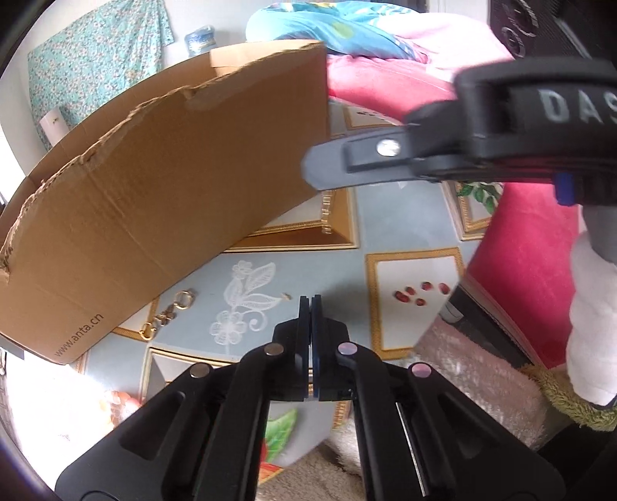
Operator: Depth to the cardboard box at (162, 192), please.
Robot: 10.1cm or so.
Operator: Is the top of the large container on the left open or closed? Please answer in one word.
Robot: Open
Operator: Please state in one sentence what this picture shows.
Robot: The picture shows a brown cardboard box and a few small gold-coloured items on a grey patterned surface, with a dark gripper in the foreground.
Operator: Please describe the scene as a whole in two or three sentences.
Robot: A brown cardboard box with a rough upper edge stands on the left of a grey surface decorated with framed patterns and a white floral design, with small gold-coloured items lying near it. Bright pink fabric is visible on the right, and blue and pale pink fabric lies in the background near a patterned teal cloth. Dark parts of a gripper extend into view from the bottom and the right.
